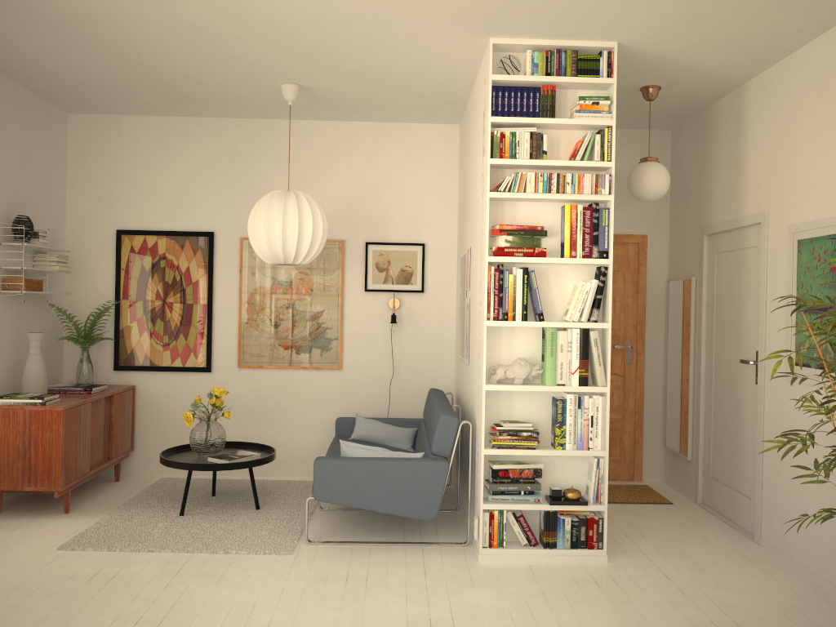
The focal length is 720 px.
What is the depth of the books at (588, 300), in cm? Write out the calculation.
Edge pixels: (597, 279), (582, 321)
Real span ≈ 25.6 cm
Apparent span = √((597 - 582)² + (321 - 279)²) = 45 px
Depth = focal length × real span / apparent span = 720 × 25.6 / 45 = 409.6 cm
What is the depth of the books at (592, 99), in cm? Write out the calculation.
Edge pixels: (578, 99), (610, 100)
Real span ≈ 18.4 cm
Apparent span = √((610 - 578)² + (100 - 99)²) = 32 px
Depth = focal length × real span / apparent span = 720 × 18.4 / 32 = 414.0 cm
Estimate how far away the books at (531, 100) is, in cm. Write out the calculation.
Edge pixels: (531, 86), (531, 117)
Real span ≈ 17.5 cm
Apparent span = 117 - 86 = 31 px
Depth = focal length × real span / apparent span = 720 × 17.5 / 31 = 406.5 cm
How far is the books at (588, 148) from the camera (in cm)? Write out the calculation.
Edge pixels: (592, 132), (588, 160)
Real span ≈ 16.3 cm
Apparent span = √((592 - 588)² + (160 - 132)²) = 28 px
Depth = focal length × real span / apparent span = 720 × 16.3 / 28 = 419.1 cm
